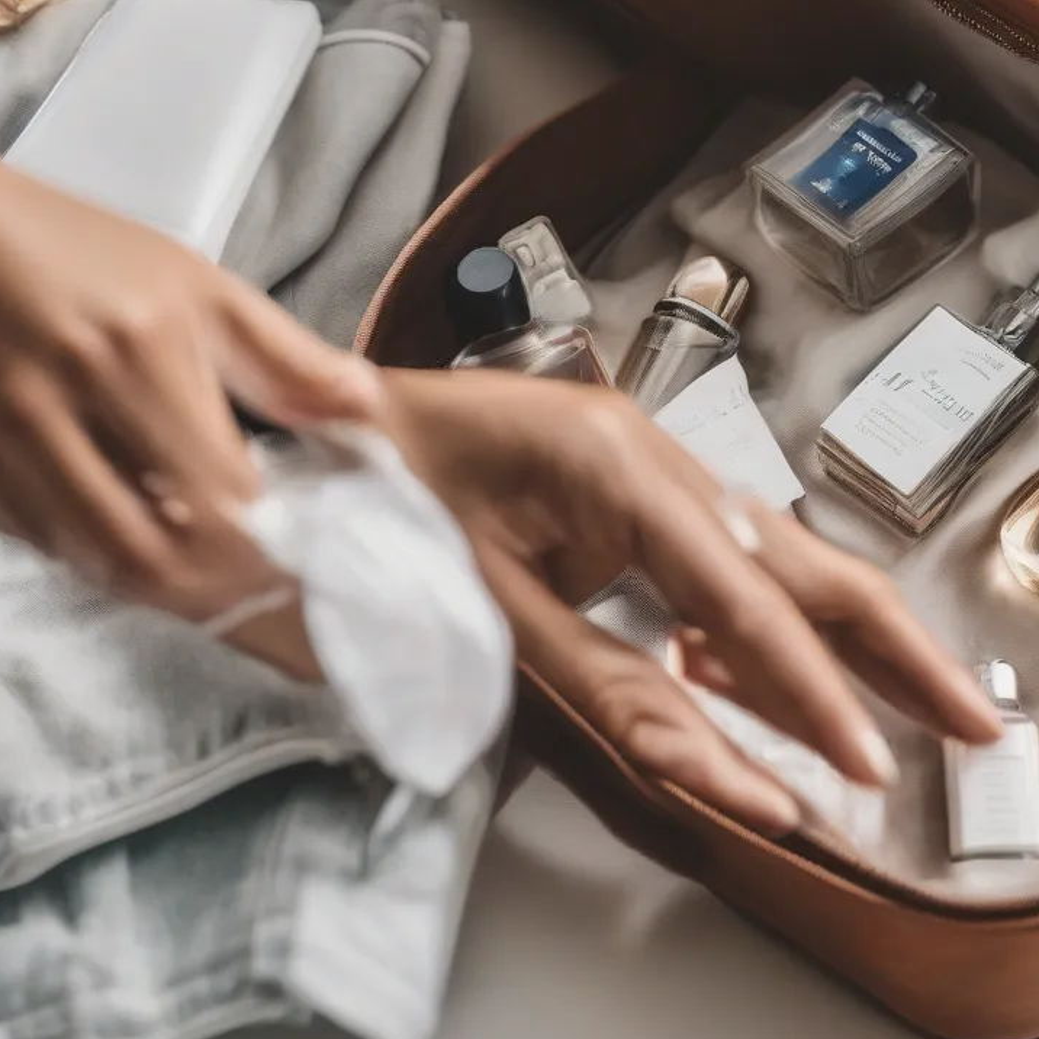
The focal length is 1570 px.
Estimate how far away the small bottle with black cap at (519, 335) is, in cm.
59.2
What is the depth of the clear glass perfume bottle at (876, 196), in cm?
62.6
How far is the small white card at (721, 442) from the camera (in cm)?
60.2
